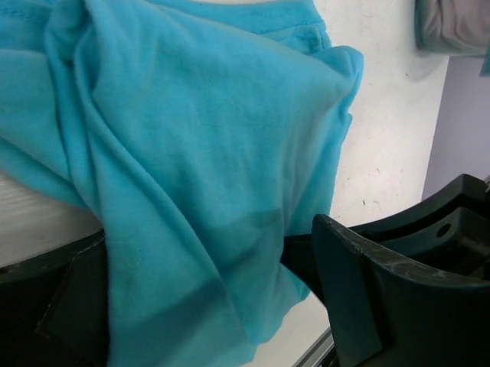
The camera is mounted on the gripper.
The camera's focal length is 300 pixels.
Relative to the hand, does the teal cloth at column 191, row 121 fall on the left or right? left
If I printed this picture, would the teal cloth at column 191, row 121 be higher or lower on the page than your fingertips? higher
